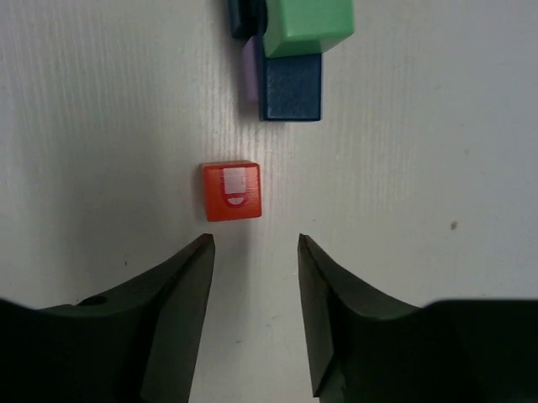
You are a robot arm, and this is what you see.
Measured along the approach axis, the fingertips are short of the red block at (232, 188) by 0.03 meters.
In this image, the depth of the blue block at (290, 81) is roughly 0.15 meters.
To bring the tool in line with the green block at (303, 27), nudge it right.
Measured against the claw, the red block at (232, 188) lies left.
